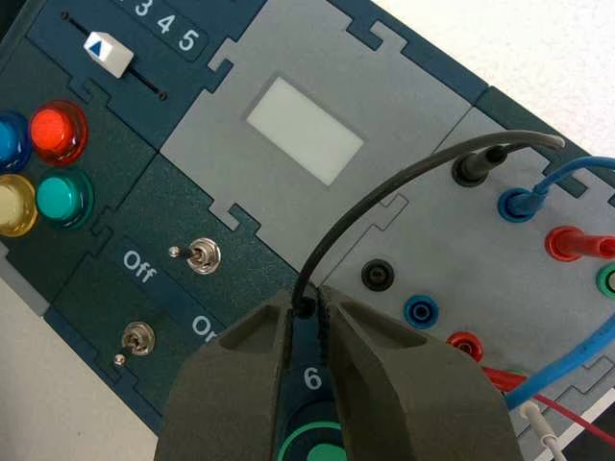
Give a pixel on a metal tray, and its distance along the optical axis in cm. I don't see any metal tray in this image.
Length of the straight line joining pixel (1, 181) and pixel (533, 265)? 25 centimetres
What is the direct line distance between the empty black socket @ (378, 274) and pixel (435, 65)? 9 centimetres
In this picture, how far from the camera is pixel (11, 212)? 20 centimetres
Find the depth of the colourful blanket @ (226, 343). I don't see any colourful blanket in this image.
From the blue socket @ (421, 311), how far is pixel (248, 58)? 13 centimetres
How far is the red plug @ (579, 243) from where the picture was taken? 15 centimetres
